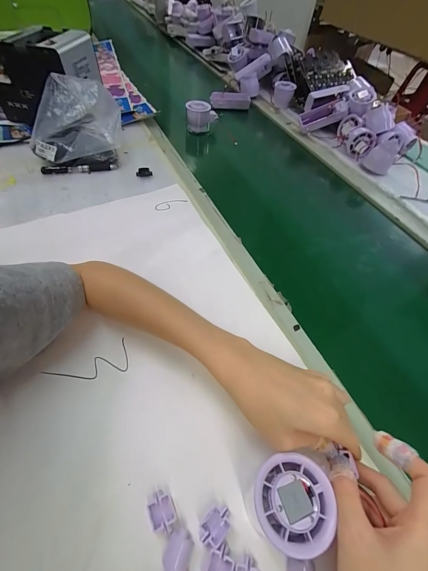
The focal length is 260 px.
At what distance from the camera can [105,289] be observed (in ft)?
0.897

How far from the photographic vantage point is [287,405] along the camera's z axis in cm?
19.5

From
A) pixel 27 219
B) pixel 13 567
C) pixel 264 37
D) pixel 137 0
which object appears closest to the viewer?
pixel 13 567

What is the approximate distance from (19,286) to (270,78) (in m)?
0.904

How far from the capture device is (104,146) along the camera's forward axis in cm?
50.0

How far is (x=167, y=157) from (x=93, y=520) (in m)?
0.580

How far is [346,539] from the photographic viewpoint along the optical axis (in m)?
0.174

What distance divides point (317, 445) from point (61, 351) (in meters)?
0.273

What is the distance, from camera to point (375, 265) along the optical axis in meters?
0.426

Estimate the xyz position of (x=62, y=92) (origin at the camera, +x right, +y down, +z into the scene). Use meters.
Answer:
(-0.264, -0.337, 0.461)

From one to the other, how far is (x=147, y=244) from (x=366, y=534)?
0.377 metres

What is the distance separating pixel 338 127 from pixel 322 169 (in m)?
0.096

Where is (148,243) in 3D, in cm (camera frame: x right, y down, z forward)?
(-10.0, -6.4, 40.1)

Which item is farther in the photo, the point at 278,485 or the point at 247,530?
the point at 247,530

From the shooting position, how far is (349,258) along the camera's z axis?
43.3 centimetres

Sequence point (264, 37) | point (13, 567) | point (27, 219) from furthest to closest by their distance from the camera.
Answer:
point (264, 37)
point (27, 219)
point (13, 567)

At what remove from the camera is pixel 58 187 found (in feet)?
1.528

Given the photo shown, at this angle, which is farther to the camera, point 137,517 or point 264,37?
point 264,37

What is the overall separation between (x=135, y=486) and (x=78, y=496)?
45mm

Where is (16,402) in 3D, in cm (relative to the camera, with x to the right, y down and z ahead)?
(-19.3, 11.4, 25.8)

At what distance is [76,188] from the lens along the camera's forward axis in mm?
467

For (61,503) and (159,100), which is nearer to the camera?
(61,503)

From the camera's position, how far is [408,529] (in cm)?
16.5
